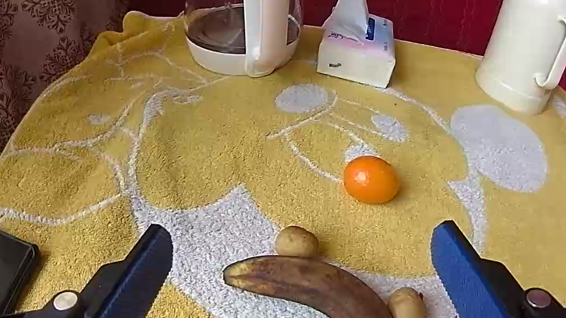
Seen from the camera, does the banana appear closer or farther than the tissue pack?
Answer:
closer
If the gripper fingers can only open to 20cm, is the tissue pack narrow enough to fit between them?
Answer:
yes
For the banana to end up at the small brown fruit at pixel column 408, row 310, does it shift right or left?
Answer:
right
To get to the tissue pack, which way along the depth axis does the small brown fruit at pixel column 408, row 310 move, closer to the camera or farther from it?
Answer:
farther
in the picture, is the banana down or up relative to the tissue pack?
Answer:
down
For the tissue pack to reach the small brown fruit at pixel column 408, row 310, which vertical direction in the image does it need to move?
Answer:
down
